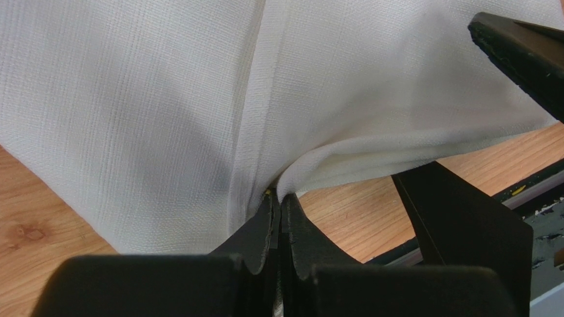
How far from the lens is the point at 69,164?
0.12 meters

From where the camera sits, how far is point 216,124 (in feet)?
0.41

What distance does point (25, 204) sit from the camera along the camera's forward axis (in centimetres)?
12.2

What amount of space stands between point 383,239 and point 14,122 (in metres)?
0.19

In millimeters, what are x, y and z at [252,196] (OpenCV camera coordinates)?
(-13, 17, 139)

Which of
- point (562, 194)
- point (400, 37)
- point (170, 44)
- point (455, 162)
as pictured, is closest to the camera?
point (170, 44)

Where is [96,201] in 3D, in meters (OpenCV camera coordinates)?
(-0.073, 0.017, 0.123)

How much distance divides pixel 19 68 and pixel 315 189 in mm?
128

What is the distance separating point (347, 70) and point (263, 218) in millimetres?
69

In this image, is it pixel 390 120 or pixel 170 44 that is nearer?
pixel 170 44

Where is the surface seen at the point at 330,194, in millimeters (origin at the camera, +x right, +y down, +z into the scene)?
(26, 19, 168)

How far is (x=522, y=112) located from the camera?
0.15 m

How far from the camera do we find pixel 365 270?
0.03 m

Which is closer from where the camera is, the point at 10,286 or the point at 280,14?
the point at 280,14

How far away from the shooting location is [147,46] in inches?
4.17

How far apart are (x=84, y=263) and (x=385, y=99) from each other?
0.13 metres

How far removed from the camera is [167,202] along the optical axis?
13.3 centimetres

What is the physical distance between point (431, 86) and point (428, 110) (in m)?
0.01

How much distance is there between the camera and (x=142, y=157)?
0.398 feet

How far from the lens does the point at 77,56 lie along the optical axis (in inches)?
4.04

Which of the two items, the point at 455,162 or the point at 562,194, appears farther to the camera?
the point at 562,194

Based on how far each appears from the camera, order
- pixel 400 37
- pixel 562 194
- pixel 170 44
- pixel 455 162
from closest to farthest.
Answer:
pixel 170 44 → pixel 400 37 → pixel 455 162 → pixel 562 194

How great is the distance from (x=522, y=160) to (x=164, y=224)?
0.22 metres
